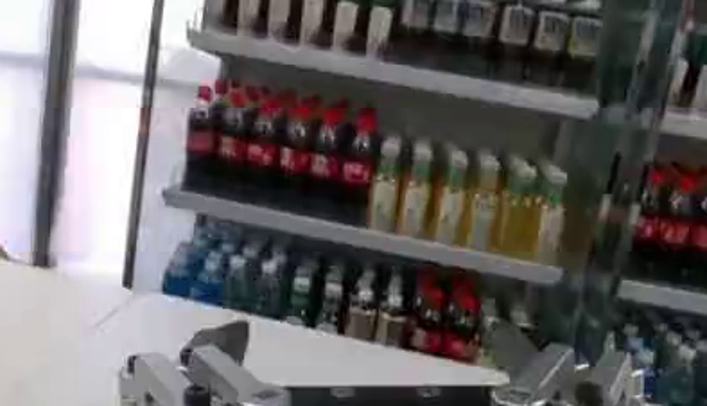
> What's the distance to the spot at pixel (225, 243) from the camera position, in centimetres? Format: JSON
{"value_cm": 148.5}
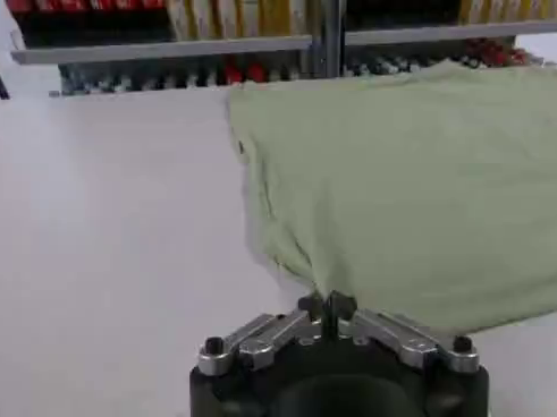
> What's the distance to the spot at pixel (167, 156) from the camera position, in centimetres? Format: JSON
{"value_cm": 40.5}
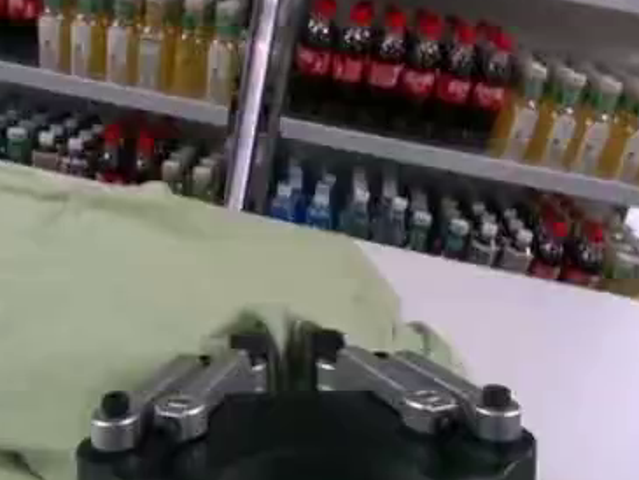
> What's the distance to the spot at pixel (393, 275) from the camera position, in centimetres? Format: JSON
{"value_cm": 46.9}
